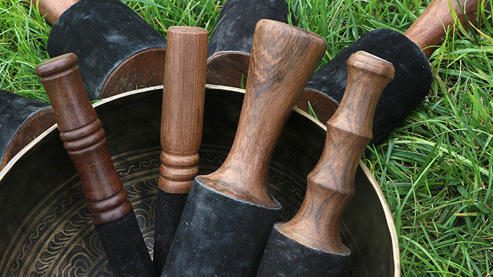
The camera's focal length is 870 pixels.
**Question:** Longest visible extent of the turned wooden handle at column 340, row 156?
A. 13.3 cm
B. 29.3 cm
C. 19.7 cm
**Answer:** A.

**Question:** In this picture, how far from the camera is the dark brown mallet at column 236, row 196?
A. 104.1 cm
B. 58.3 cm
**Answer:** B.

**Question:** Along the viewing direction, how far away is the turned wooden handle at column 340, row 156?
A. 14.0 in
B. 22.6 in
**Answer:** B.

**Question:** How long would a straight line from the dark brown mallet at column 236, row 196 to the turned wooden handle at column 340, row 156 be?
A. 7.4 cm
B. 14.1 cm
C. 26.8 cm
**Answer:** A.

